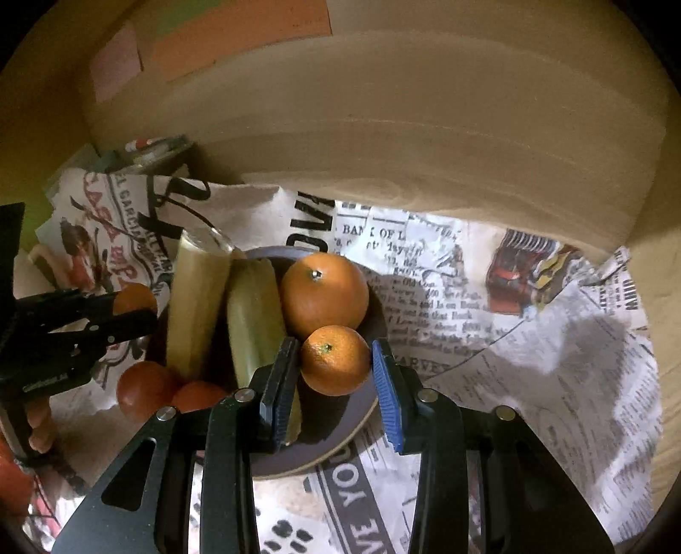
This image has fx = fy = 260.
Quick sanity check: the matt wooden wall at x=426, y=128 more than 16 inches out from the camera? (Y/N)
N
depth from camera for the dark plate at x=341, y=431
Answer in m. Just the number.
0.132
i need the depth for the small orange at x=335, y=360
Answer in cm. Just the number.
11.1
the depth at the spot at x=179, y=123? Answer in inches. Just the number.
9.1
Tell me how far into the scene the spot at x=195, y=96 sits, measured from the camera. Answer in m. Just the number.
0.201
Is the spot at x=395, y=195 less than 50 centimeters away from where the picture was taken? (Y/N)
Y
